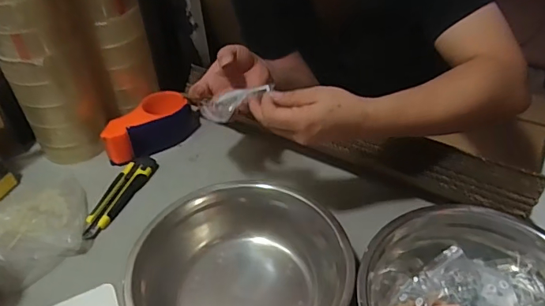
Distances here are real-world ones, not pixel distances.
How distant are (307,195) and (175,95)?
28.3 centimetres

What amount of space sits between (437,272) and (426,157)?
0.492 feet

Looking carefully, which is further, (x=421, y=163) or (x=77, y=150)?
(x=77, y=150)

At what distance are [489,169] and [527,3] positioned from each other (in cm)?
176.8

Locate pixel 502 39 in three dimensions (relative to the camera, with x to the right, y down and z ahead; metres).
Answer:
(0.291, -0.143, 0.590)

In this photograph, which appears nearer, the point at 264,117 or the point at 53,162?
the point at 264,117

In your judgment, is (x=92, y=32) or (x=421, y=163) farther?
(x=92, y=32)

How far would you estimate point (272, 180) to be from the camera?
2.321 ft

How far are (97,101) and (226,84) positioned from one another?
0.236 meters

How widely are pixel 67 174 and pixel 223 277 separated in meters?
0.314

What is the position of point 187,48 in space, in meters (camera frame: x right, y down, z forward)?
(-0.192, -0.237, 1.058)

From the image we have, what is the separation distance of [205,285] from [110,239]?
0.158m

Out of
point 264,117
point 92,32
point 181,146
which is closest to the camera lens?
point 264,117

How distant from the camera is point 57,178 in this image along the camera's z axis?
0.720m

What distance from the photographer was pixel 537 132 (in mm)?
841

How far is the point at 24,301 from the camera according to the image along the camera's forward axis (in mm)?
572

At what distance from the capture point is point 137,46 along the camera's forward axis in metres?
0.752

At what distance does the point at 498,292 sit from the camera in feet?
1.626

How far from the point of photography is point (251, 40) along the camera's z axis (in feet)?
2.780

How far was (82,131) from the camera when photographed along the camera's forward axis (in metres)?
0.736

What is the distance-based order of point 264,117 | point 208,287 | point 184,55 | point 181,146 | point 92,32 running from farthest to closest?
1. point 184,55
2. point 181,146
3. point 92,32
4. point 208,287
5. point 264,117

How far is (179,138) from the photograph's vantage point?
2.539 feet

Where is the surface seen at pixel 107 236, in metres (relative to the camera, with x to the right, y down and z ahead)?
(-0.227, 0.116, 0.641)
